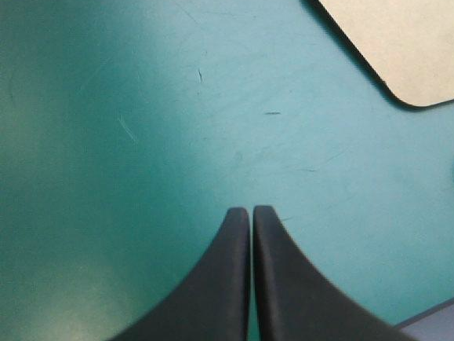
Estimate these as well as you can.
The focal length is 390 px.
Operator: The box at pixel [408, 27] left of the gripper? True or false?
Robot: False.
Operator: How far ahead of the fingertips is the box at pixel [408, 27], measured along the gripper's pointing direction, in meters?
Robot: 0.158m.
